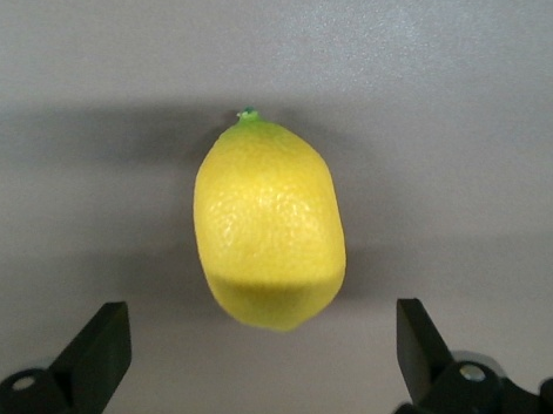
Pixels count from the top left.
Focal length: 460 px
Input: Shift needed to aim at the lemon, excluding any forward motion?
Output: right: 0.3 cm, up: 2.2 cm
